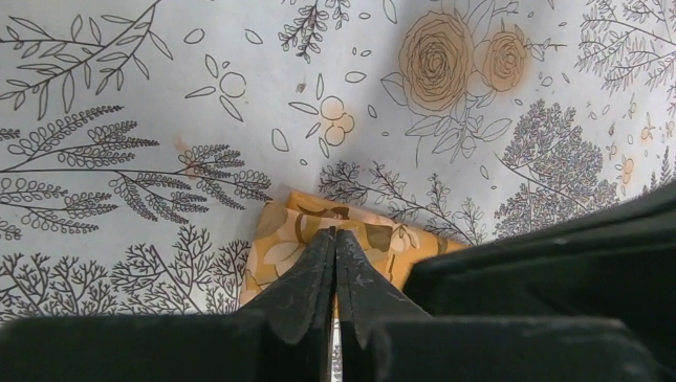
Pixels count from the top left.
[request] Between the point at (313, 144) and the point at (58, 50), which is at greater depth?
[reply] point at (313, 144)
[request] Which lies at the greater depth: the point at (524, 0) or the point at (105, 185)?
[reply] point at (524, 0)
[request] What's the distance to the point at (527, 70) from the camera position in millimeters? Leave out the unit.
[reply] 209
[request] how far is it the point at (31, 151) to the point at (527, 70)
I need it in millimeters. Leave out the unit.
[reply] 198
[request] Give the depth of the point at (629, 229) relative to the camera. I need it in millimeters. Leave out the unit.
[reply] 109
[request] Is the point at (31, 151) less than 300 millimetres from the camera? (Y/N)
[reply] Y
